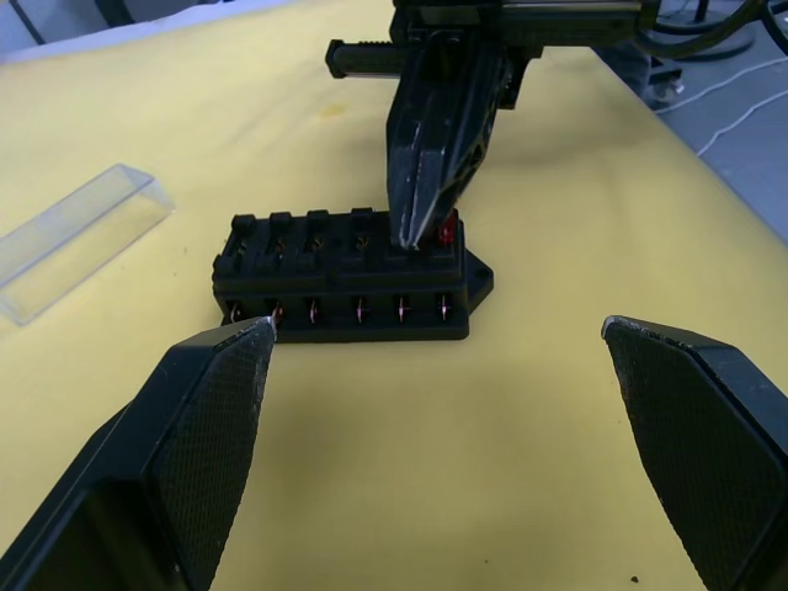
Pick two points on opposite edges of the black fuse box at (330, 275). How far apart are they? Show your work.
True size ≈ 9.7 cm
Opposite edges: (213, 275), (493, 275)
Apparent size = 493 - 213 = 280 px
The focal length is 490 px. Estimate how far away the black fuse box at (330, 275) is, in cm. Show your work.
Depth = focal length * true size / apparent size = 490 * 9.7 / 280 = 17.0 cm
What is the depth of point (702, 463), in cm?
7.1
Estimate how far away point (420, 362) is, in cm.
15.8
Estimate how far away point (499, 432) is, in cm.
13.4
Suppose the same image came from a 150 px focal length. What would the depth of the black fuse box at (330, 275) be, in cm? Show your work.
Depth = focal length * true size / apparent size = 150 * 9.7 / 280 = 5.2 cm
